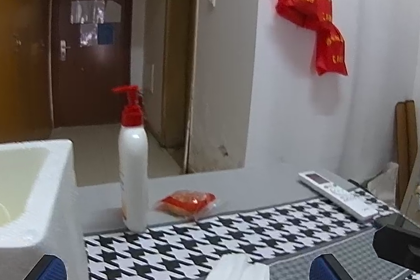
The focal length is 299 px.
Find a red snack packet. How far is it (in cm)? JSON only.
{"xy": [188, 203], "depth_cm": 45.4}
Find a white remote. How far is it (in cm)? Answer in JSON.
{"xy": [340, 194], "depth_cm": 50.4}
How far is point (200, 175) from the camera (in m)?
0.60
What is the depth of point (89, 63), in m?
3.46
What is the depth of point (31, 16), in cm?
199.4
